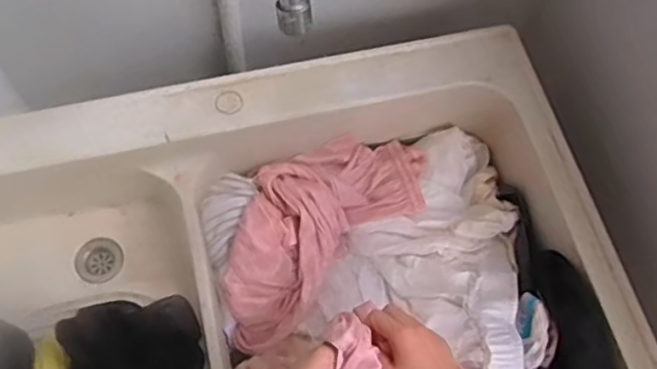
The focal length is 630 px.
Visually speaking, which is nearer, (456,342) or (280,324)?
(456,342)

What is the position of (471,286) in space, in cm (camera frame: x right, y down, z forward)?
(17.7, 12.7, 77.6)

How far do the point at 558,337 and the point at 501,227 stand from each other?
0.16 m

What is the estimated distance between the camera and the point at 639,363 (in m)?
0.68

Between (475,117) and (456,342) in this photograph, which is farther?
(475,117)

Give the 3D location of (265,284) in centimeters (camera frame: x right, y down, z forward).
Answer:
(-8.2, 13.0, 80.4)

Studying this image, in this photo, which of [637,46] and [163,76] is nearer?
[637,46]

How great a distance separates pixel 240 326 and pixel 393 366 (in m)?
0.26

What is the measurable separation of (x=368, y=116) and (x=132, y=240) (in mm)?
373

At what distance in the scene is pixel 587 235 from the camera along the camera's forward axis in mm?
750

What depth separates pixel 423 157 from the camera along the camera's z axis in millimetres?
887

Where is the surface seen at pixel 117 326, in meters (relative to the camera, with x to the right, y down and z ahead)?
(-0.246, 0.166, 0.721)

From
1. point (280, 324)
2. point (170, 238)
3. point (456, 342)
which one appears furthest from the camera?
point (170, 238)

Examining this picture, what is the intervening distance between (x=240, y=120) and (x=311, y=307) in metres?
0.26

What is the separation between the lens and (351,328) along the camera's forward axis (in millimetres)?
544

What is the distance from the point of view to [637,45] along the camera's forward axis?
0.79 m

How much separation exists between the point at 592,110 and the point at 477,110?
0.15 metres

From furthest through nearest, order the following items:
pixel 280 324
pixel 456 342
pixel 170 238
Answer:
pixel 170 238, pixel 280 324, pixel 456 342

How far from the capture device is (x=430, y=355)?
60.2cm

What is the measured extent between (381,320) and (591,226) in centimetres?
29.9

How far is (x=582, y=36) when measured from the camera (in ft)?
2.85

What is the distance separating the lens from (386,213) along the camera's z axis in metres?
0.85

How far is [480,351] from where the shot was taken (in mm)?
712
